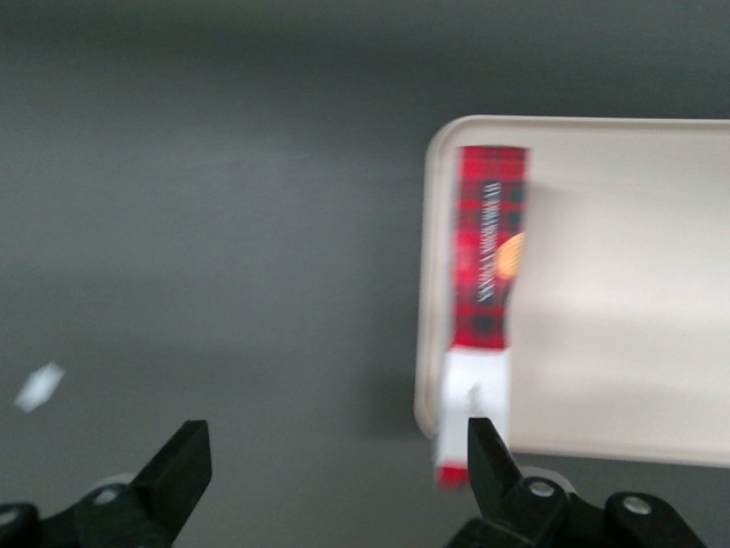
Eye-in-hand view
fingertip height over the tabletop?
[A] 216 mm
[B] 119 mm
A
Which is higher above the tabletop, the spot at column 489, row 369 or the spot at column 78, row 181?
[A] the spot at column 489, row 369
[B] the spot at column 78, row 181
A
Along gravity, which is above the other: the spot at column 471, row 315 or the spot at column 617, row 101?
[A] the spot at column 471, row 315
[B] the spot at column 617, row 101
A
